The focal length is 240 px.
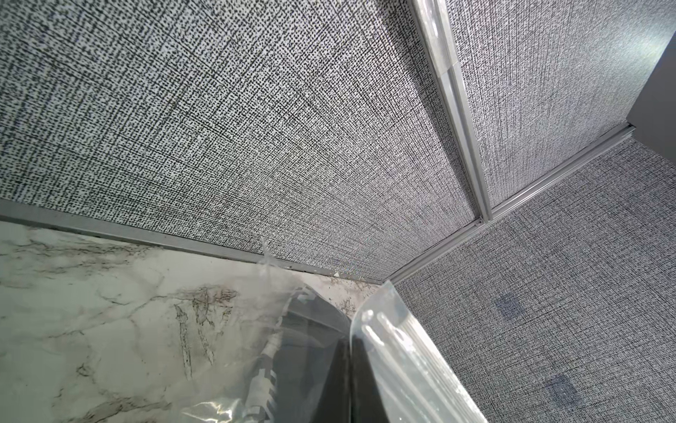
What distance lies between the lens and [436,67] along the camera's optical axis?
0.309m

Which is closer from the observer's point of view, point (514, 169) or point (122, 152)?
point (122, 152)

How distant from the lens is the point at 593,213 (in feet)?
2.370

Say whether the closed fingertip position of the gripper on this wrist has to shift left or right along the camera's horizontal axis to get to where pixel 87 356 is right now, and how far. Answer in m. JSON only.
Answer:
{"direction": "left", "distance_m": 0.258}

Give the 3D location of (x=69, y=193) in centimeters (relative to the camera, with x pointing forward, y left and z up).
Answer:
(29.1, 34.1, 2.5)

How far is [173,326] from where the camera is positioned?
30.6 cm

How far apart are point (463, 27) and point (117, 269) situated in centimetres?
54.2

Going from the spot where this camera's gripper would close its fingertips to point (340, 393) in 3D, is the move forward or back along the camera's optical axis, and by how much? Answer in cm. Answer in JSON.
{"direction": "back", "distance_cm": 2.7}

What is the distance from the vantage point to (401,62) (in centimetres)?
33.8

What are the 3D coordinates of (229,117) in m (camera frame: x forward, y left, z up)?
(0.311, 0.154, 0.121)

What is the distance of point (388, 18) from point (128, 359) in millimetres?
474

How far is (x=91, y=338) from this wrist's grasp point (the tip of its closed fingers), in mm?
309

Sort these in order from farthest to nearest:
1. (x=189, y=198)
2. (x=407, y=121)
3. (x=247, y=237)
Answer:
(x=247, y=237)
(x=407, y=121)
(x=189, y=198)

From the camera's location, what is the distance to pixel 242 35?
0.255 meters

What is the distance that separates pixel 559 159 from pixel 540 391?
65.8cm

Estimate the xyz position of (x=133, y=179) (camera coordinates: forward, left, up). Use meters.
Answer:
(0.318, 0.286, 0.045)

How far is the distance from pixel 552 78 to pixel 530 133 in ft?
0.453

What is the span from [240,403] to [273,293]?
17.7 centimetres

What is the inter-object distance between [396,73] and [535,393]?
0.905 metres

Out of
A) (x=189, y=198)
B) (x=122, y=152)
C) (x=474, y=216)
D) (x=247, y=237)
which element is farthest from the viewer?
(x=474, y=216)

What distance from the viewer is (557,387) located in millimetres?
671

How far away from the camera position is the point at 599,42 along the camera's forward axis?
43.3cm

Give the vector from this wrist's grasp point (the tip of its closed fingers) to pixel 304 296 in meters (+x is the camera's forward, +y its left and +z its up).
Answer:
(0.443, 0.093, -0.122)

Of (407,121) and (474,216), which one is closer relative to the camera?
(407,121)

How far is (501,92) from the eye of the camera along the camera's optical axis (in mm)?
442

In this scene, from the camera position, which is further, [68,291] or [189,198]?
[189,198]

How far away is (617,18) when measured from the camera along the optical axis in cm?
40.7
